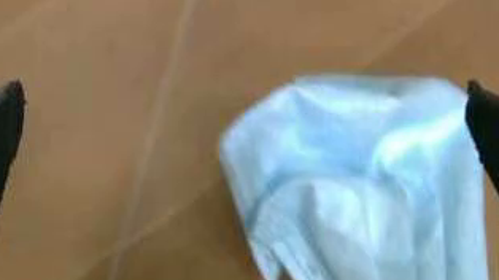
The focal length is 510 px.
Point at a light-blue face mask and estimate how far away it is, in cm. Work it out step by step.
Location: (355, 174)
Edges: (249, 241), (483, 226)
Span in pixels = sqrt((483 - 249)^2 + (241 - 226)^2) = 234 px
Actual span ≈ 9.8 cm
Distance = focal length * actual span / span in pixels = 510 * 9.8 / 234 = 21.4 cm
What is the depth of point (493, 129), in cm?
10.9
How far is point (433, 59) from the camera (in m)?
0.259
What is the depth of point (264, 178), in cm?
20.1
